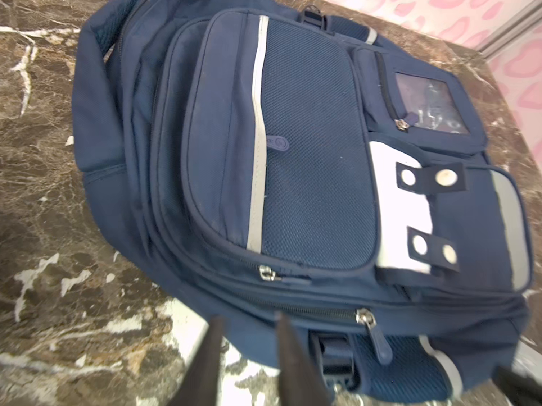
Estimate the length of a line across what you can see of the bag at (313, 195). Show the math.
Physical span ≈ 39.8 cm
Endpoints: (73, 90), (526, 288)
Span in the image = √((526 − 73)² + (288 − 90)²) = 494 px
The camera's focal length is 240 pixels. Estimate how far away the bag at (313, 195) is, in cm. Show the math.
Distance = focal length × physical span / span in the image = 240 × 39.8 / 494 = 19.3 cm
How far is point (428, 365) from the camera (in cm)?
18.6
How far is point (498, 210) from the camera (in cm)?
23.5
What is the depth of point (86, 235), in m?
0.191
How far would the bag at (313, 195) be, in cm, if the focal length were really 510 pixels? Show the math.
Distance = focal length × physical span / span in the image = 510 × 39.8 / 494 = 41.1 cm
